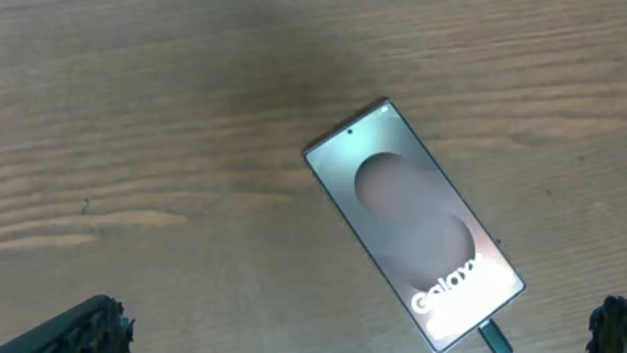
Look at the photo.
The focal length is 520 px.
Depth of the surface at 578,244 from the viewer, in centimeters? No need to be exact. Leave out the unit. 35
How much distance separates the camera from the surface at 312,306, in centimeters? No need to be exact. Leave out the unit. 35
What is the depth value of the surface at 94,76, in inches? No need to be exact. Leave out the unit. 16
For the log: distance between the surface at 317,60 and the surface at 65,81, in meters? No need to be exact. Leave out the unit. 0.19
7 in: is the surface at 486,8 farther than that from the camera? yes
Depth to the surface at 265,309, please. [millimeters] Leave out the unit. 348
